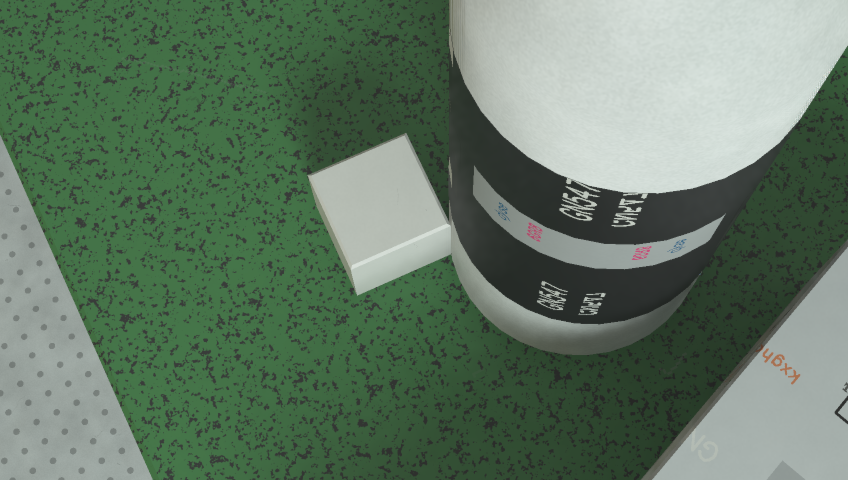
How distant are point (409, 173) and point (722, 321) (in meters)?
0.103

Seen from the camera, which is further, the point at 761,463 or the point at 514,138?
the point at 761,463

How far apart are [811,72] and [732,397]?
12.3 centimetres

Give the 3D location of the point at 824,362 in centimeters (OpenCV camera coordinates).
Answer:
(9.7, 3.0, 34.7)

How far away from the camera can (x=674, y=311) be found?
42.2 cm

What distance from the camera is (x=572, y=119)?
24.9cm

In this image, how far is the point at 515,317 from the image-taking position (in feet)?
1.306

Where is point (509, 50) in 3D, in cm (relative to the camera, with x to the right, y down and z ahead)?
(1.5, -3.2, 24.4)

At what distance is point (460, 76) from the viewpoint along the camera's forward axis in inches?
11.23

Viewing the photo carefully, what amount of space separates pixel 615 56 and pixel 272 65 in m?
0.231

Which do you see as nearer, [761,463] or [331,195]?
[761,463]

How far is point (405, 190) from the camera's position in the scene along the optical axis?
0.403 m

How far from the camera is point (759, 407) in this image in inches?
13.56

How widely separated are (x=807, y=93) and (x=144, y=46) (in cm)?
25.4

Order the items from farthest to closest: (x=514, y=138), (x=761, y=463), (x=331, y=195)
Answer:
(x=331, y=195), (x=761, y=463), (x=514, y=138)

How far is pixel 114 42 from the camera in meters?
0.451

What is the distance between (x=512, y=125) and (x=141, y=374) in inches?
7.47

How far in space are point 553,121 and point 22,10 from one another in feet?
0.836

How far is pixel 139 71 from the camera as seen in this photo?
1.468 feet

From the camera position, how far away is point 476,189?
1.073 ft

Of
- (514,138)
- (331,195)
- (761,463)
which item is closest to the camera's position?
(514,138)

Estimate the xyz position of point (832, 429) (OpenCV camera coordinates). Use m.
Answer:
(0.098, 0.045, 0.343)

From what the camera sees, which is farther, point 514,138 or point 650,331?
point 650,331
